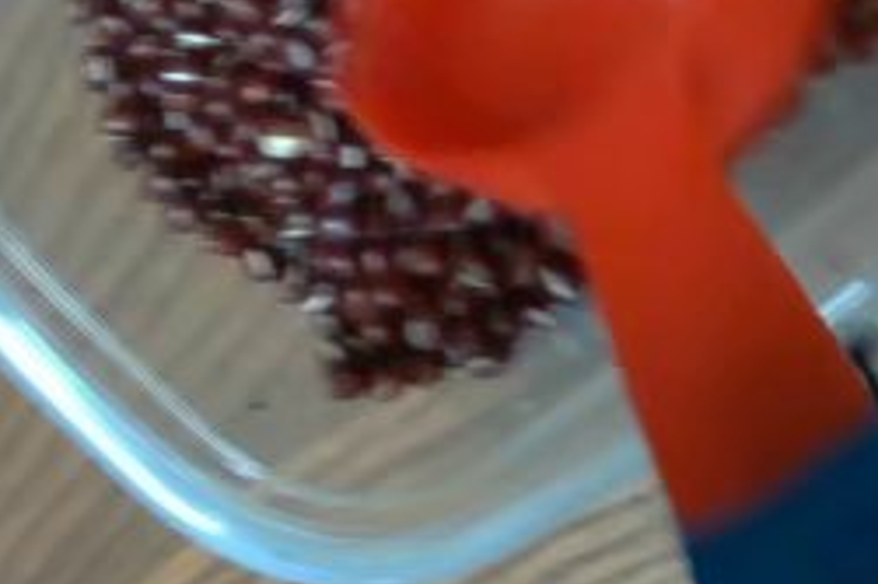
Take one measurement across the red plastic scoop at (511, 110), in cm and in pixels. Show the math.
Real size: about 5.5 cm
Edges: (356, 118), (789, 96)
Apparent size = sqrt((789 - 356)^2 + (118 - 96)^2) = 434 px
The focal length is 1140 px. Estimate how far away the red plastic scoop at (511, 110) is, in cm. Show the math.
Distance = focal length * real size / apparent size = 1140 * 5.5 / 434 = 14.4 cm
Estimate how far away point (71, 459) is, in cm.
27.0
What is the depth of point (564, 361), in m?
0.165
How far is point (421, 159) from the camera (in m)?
0.149
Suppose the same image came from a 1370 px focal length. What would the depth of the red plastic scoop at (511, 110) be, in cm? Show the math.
Distance = focal length * real size / apparent size = 1370 * 5.5 / 434 = 17.4 cm
